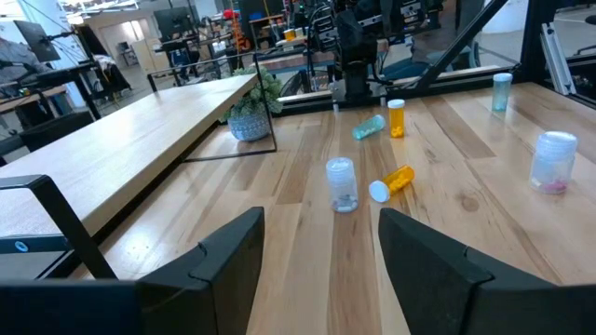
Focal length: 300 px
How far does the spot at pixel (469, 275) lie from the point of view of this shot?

6.2 cm.

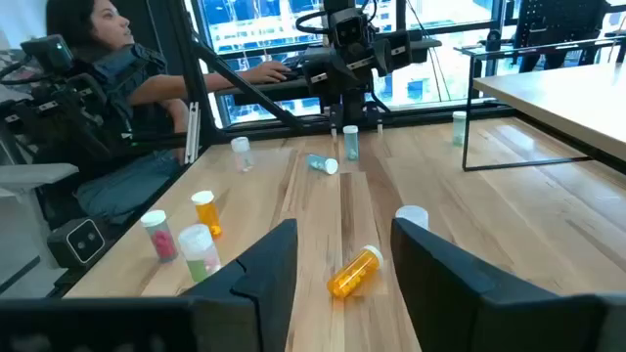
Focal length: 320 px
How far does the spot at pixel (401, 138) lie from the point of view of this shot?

68.2 cm.

